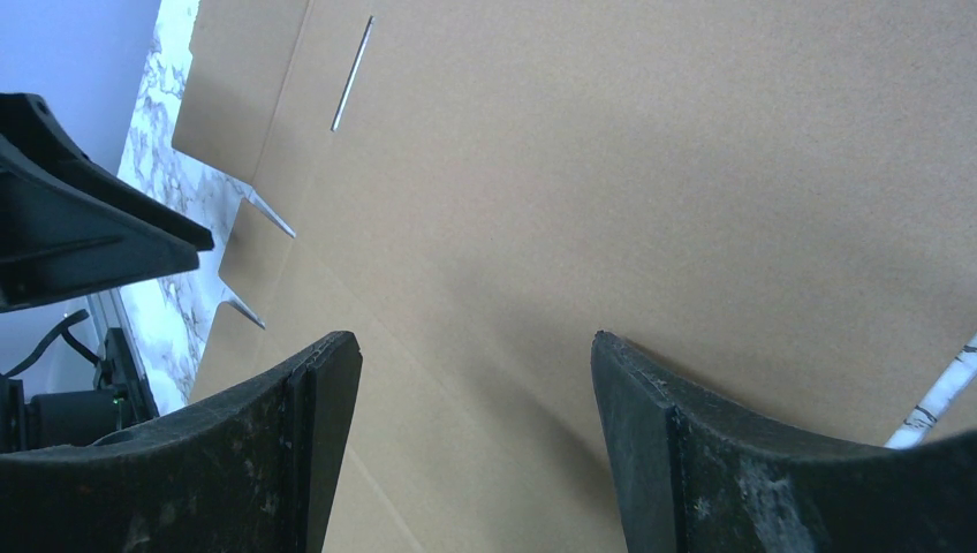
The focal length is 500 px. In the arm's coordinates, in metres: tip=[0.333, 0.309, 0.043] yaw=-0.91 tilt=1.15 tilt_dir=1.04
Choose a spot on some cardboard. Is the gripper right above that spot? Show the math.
Cardboard: at (673, 173)
Where the gripper would land: (532, 343)
Offset right in the image ≈ 0.052 m
Offset up in the image ≈ 0.049 m
Image right, in the arm's axes = (cos(yaw), sin(yaw)) = (cos(-0.91), sin(-0.91)) = (0.614, -0.790)
Image up, in the arm's axes = (-sin(yaw), cos(yaw)) = (0.790, 0.614)
Move = offset right × image right + offset up × image up = 0.052 × (0.614, -0.790) + 0.049 × (0.790, 0.614) = (0.071, -0.011) m
New position = tip + move = (0.333, 0.309) + (0.071, -0.011) = (0.404, 0.298) m
Length of the move = √(0.071² + (-0.011)²) = 0.072 m
Lined up (within 0.02 m)? 0.072 ≥ 0.02, so no
